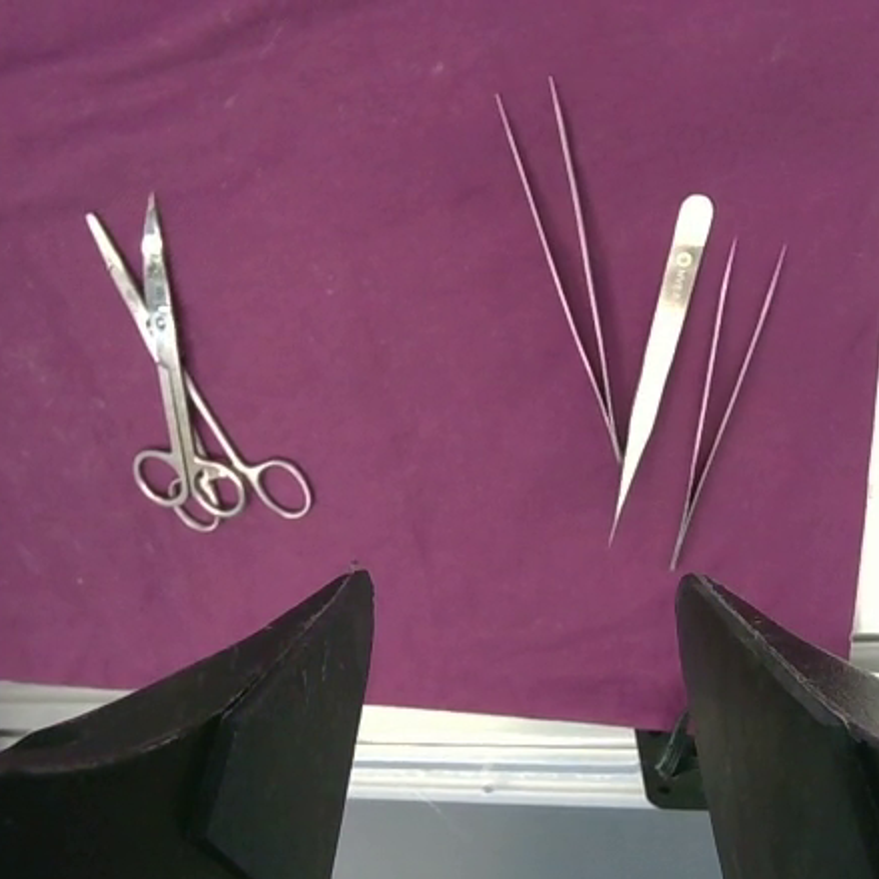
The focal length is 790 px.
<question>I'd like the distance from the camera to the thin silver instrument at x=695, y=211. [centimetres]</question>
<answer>25.2</answer>
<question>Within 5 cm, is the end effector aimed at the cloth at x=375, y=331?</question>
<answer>No</answer>
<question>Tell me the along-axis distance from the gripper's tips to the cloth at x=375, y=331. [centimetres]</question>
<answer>15.3</answer>
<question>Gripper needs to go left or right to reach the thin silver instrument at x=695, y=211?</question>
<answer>right</answer>
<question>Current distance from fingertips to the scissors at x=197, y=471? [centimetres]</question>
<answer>24.1</answer>
